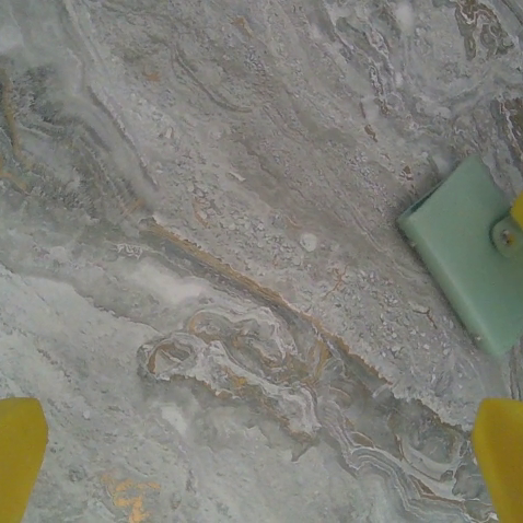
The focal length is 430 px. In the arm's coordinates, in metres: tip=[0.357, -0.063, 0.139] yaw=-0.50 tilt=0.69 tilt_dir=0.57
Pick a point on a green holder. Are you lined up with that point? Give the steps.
Green holder: pixel (491, 271)
Spot straight below the gripper: (165, 369)
Gap right in the picture ≈ 0.199 m
Gap up in the picture ≈ 0.053 m
Picture right, in the arm's axes = (cos(yaw), sin(yaw)) = (cos(-0.50), sin(-0.50)) = (0.878, -0.479)
Picture up, in the arm's axes = (-sin(yaw), cos(yaw)) = (0.479, 0.878)
Move = gap right × picture right + gap up × picture up = 0.199 × (0.878, -0.479) + 0.053 × (0.479, 0.878) = (0.200, -0.049) m
New position = tip + move = (0.357, -0.063) + (0.200, -0.049) = (0.557, -0.112) m
Length of the move = √(0.200² + (-0.049)²) = 0.206 m
Lined up (within 0.02 m)? 0.206 ≥ 0.02, so no
